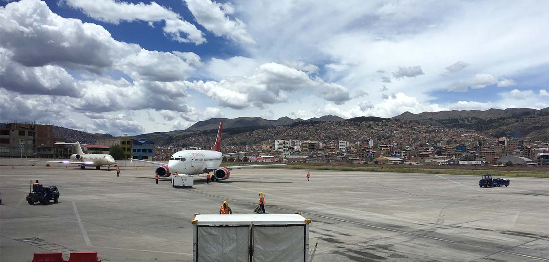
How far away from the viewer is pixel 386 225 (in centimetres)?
1866

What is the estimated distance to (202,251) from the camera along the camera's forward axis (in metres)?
8.62

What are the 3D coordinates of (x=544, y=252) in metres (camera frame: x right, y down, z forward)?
(10.06, 4.53, 13.72)

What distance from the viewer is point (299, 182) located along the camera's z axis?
165 feet

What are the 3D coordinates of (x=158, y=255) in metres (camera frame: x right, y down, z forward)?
(-3.88, 4.15, 12.27)

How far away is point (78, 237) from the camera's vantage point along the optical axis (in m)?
14.7

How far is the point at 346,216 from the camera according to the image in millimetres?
21750

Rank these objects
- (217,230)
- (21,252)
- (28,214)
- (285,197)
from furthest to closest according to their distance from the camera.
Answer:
(285,197) → (28,214) → (21,252) → (217,230)

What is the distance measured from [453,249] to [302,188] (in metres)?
27.4

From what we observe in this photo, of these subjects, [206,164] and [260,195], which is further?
[206,164]

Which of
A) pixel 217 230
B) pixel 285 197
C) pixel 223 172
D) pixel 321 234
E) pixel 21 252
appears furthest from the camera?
pixel 223 172

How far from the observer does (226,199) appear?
28.7m

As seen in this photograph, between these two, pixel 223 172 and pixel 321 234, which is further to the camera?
pixel 223 172

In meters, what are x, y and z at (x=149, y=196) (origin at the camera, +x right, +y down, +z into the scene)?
(-10.27, 5.36, 30.12)

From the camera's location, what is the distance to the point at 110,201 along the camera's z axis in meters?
26.4

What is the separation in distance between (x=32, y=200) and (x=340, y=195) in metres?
23.9

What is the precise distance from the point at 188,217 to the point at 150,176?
1696 inches

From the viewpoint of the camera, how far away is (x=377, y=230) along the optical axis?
17.3 m

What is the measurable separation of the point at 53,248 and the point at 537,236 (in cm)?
2003

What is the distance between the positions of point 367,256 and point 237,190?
25.9 m

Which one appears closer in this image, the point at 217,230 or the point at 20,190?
the point at 217,230

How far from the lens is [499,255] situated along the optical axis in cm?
1306

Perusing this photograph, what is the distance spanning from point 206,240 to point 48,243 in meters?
8.42
